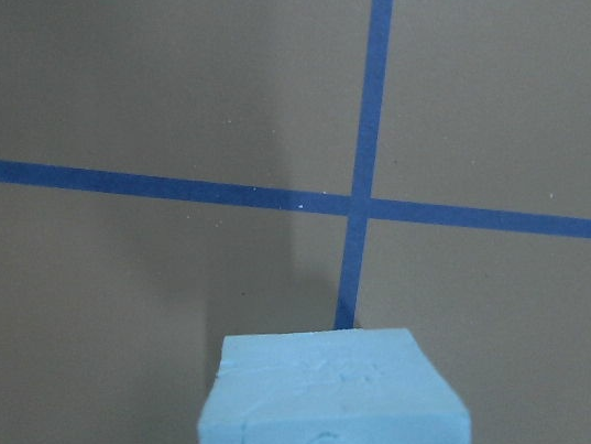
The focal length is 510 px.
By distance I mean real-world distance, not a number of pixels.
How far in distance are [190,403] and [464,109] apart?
0.646 feet

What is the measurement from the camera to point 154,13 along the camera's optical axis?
223mm

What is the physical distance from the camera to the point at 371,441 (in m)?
0.13

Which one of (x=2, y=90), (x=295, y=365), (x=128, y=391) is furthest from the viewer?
(x=128, y=391)

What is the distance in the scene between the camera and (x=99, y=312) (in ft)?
0.79

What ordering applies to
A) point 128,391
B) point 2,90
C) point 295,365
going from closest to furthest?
point 295,365 < point 2,90 < point 128,391

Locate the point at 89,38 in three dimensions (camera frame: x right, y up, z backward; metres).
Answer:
(-0.090, 0.080, -0.221)

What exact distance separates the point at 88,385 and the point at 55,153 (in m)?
0.11

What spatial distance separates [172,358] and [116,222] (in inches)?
2.82

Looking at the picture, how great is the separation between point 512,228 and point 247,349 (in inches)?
6.44

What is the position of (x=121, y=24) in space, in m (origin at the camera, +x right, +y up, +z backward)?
(-0.076, 0.086, -0.222)

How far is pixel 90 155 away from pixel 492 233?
19.8cm

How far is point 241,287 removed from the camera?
0.814ft

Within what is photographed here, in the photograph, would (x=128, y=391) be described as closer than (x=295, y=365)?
No

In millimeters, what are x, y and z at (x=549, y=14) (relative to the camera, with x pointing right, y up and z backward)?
(123, 100, -245)

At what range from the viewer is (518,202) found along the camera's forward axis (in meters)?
0.26

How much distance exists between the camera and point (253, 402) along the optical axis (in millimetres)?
133

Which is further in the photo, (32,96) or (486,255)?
(486,255)

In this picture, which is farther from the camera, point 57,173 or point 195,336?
point 195,336

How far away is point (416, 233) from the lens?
0.26 meters

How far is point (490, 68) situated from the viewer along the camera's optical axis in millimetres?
246

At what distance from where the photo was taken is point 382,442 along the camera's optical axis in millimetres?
127

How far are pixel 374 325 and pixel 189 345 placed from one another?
0.303 feet
